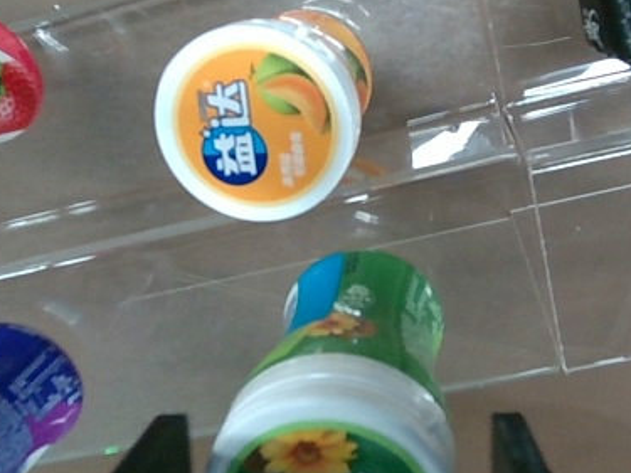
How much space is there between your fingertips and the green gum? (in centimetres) 2.2 cm
